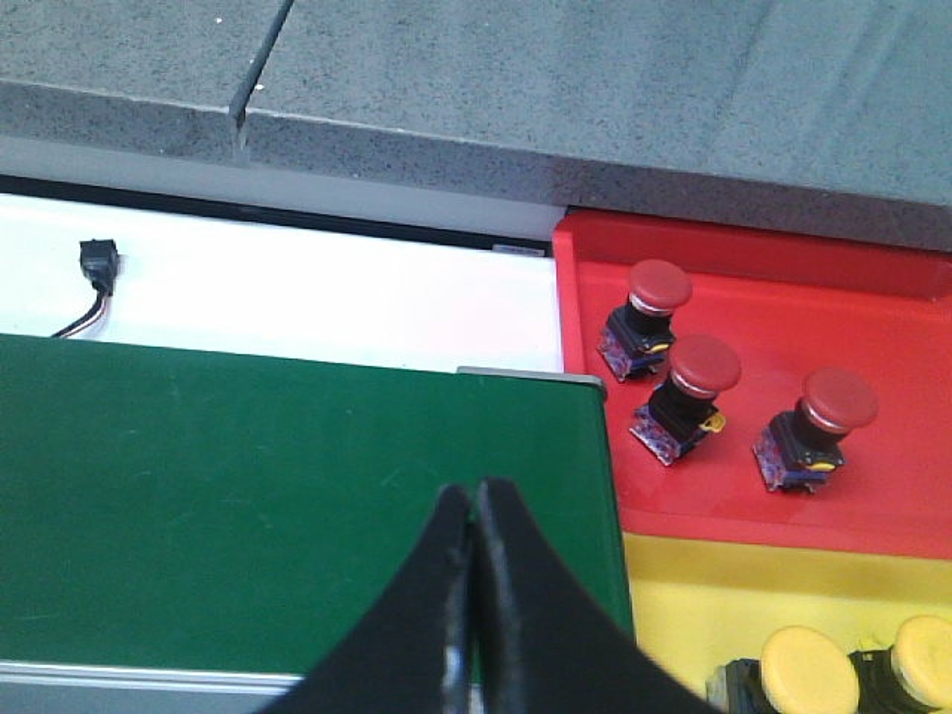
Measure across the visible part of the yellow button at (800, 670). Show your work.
Real span ≈ 3.7 cm
Endpoints: (760, 670), (854, 670)
Span in the image = 854 − 760 = 94 px
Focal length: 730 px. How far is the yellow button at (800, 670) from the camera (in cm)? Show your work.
Depth = focal length × real span ÷ span in the image = 730 × 3.7 ÷ 94 = 28.7 cm
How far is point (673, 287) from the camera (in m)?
0.421
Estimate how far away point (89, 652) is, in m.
0.266
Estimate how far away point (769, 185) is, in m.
0.477
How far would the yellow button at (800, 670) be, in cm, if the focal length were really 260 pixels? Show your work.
Depth = focal length × real span ÷ span in the image = 260 × 3.7 ÷ 94 = 10.2 cm
